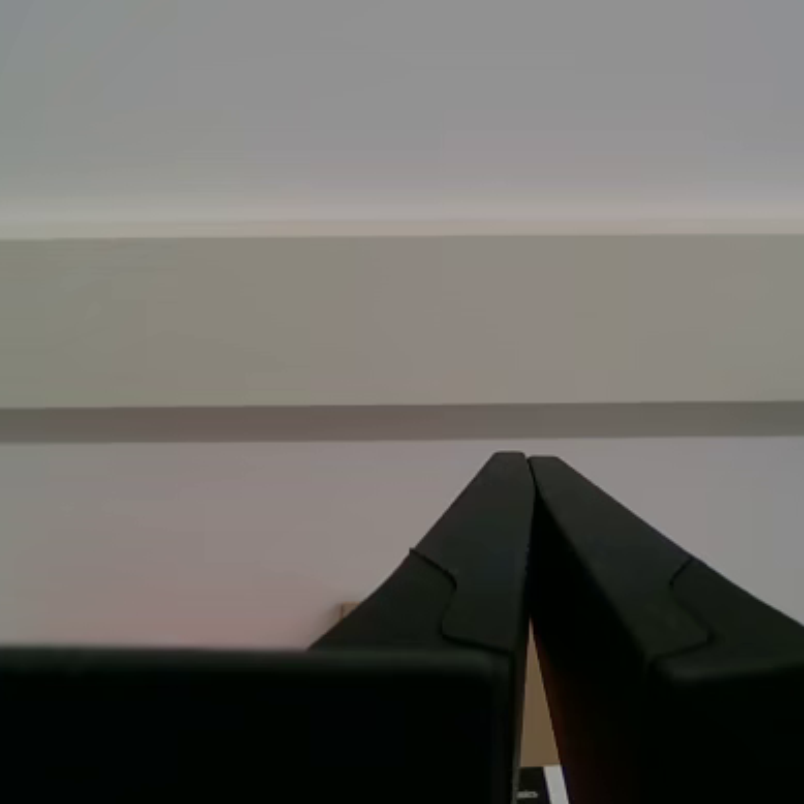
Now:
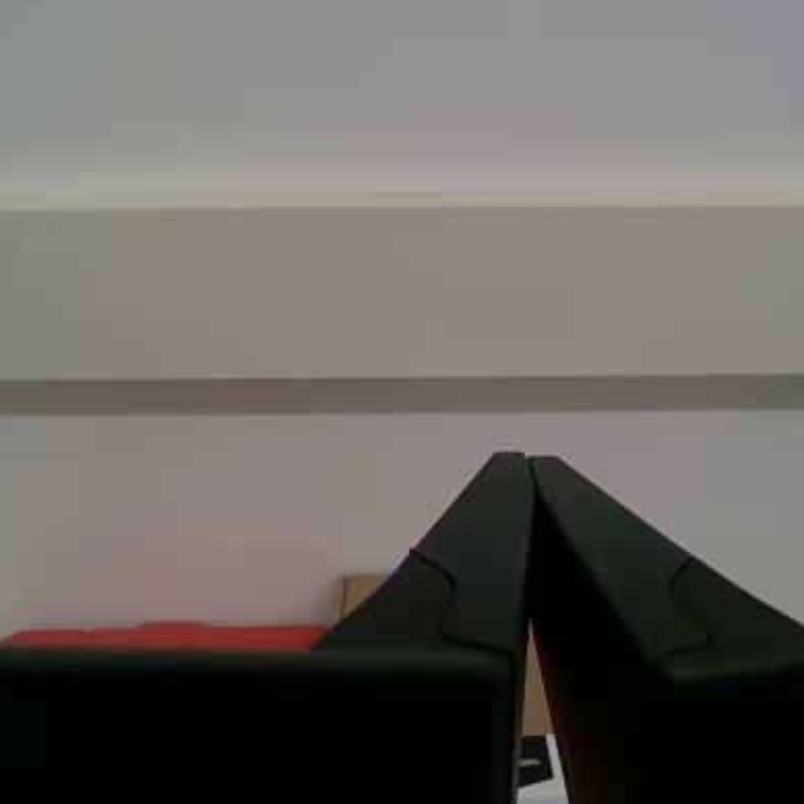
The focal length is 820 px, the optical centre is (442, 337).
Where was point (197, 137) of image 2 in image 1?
out of view
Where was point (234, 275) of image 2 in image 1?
out of view
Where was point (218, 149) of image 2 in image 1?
out of view
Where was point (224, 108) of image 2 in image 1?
out of view
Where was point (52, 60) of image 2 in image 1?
out of view
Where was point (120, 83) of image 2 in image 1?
out of view
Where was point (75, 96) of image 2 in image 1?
out of view
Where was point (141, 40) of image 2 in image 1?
out of view
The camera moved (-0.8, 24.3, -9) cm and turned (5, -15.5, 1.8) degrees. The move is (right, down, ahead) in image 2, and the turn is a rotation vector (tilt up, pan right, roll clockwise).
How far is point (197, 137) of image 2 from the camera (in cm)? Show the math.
In image 1: out of view, so can't triangulate
Depth by eye ≈ 31.9 cm
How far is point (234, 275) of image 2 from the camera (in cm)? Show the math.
In image 1: out of view, so can't triangulate
Depth by eye ≈ 33.7 cm
